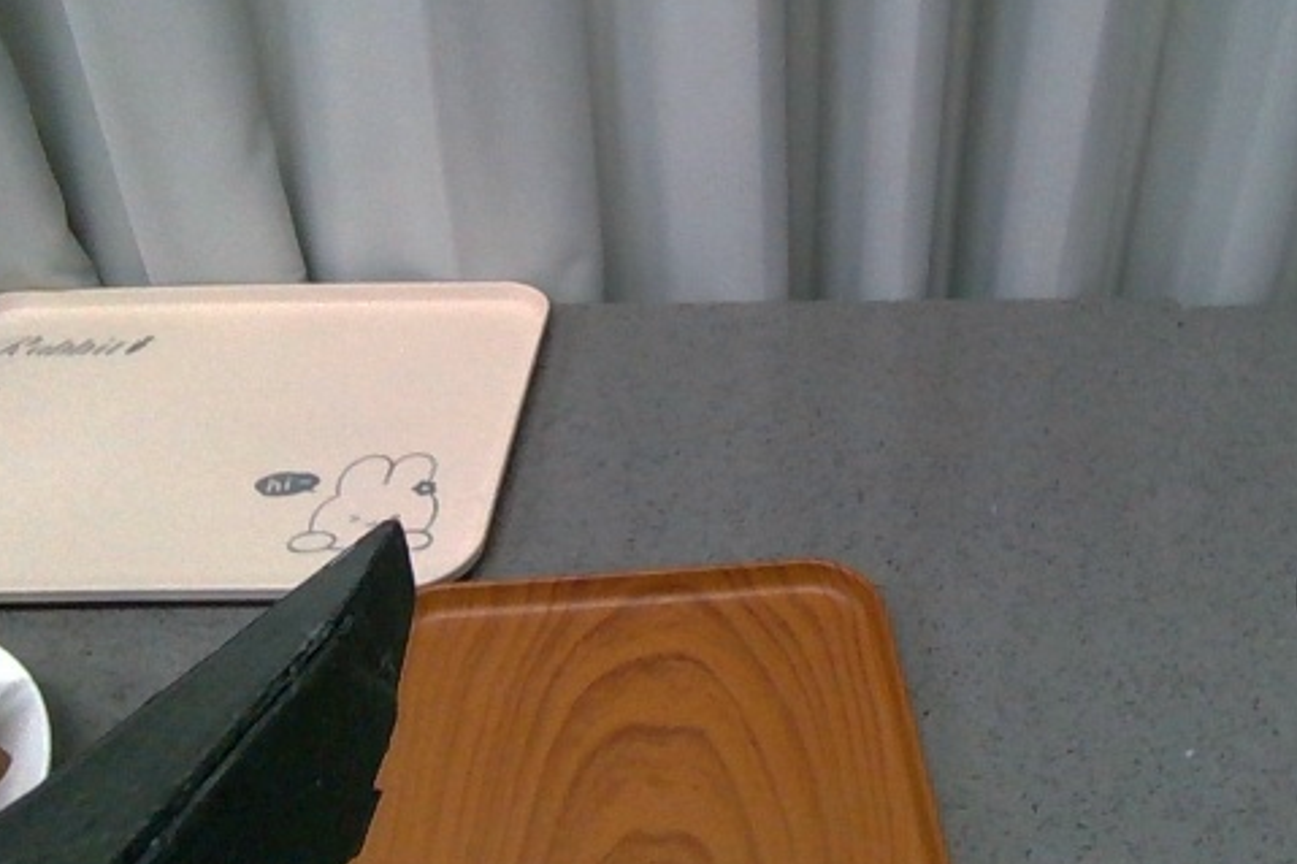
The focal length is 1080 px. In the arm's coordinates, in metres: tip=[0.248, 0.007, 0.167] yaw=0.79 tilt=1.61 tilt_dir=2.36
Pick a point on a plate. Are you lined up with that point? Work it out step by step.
Plate: pixel (6, 710)
Spot straight below the gripper: below the picture
Offset right in the picture ~ -0.290 m
Offset up in the picture ~ 0.203 m
Picture right, in the arm's axes = (cos(yaw), sin(yaw)) = (cos(0.79), sin(0.79)) = (0.704, 0.710)
Picture up, in the arm's axes = (-sin(yaw), cos(yaw)) = (-0.710, 0.704)
Move = offset right * picture right + offset up * picture up = -0.290 * (0.704, 0.710) + 0.203 * (-0.710, 0.704) = (-0.348, -0.063) m
Goal = tip + move = (0.248, 0.007) + (-0.348, -0.063) = (-0.100, -0.056) m
Length of the move = sqrt((-0.348)**2 + (-0.063)**2) = 0.354 m
Lined up (within 0.02 m)? 0.354 >= 0.02, so no
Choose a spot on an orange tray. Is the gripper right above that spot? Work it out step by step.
Orange tray: pixel (645, 754)
Spot straight below the gripper: below the picture
Offset right in the picture ~ -0.053 m
Offset up in the picture ~ 0.200 m
Picture right, in the arm's axes = (cos(yaw), sin(yaw)) = (cos(0.79), sin(0.79)) = (0.704, 0.710)
Picture up, in the arm's axes = (-sin(yaw), cos(yaw)) = (-0.710, 0.704)
Move = offset right * picture right + offset up * picture up = -0.053 * (0.704, 0.710) + 0.200 * (-0.710, 0.704) = (-0.179, 0.103) m
Goal = tip + move = (0.248, 0.007) + (-0.179, 0.103) = (0.069, 0.110) m
Length of the move = sqrt((-0.179)**2 + 0.103**2) = 0.207 m
Lined up (within 0.02 m)? 0.207 >= 0.02, so no
